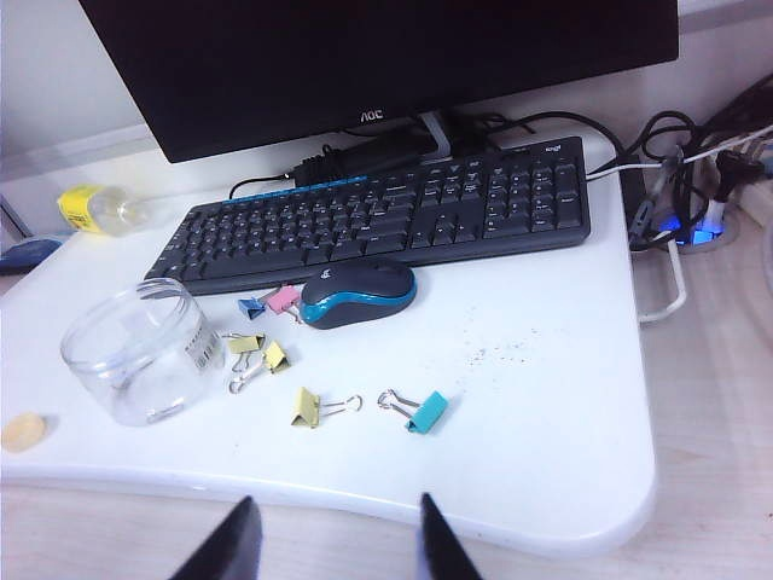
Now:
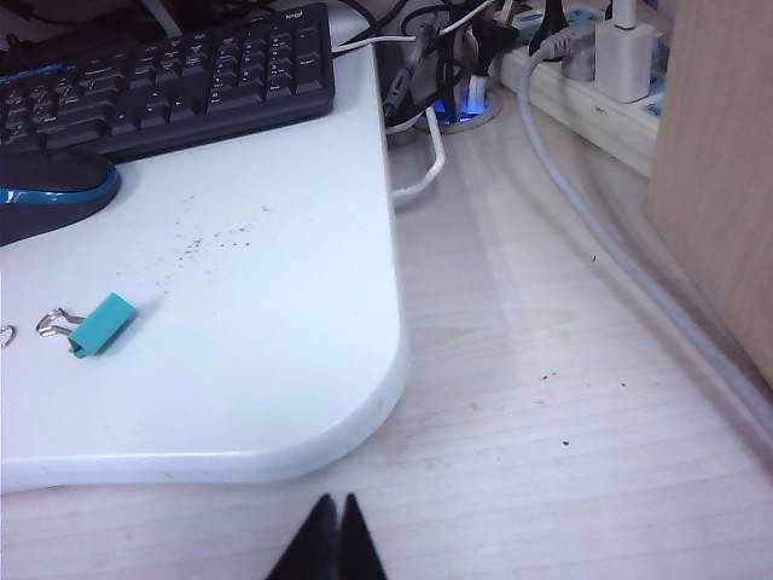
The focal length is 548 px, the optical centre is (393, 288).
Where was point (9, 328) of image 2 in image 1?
[357, 396]
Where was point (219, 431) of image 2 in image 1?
[517, 514]
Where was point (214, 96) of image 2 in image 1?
[490, 224]
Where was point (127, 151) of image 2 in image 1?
[422, 261]
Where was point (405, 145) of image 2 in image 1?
[639, 261]
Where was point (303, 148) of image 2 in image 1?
[561, 275]
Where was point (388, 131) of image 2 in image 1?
[631, 256]
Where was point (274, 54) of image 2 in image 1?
[538, 189]
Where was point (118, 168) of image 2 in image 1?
[414, 272]
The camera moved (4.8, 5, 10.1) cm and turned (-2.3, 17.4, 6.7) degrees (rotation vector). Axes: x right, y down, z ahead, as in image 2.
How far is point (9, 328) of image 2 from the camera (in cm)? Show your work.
Same point in image 1: (357, 396)
Lens distortion: small
Corrected for the turn = (357, 396) rotated by (2.3, -17.4, -6.7) degrees = (195, 393)
Shift in x = 195 - 9 = 186 px
Pixels from centre = 195 - 393 = -198 px
Depth = (focal length * move right - pixels from centre * move ahead) / shift = (548 * 4.8 - (-198) * 10.1) / 186 = (2630.4 - (-1999.8)) / 186 = 4630.2 / 186 = 24.9 cm
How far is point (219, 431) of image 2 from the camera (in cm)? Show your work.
Same point in image 1: (517, 514)
Lens distortion: small
Corrected for the turn = (517, 514) rotated by (2.3, -17.4, -6.7) degrees = (371, 477)
Shift in x = 371 - 219 = 152 px
Pixels from centre = 371 - 393 = -22 px
Depth = (focal length * move right - pixels from centre * move ahead) / shift = (548 * 4.8 - (-22) * 10.1) / 152 = (2630.4 - (-222.2)) / 152 = 2852.6 / 152 = 18.8 cm
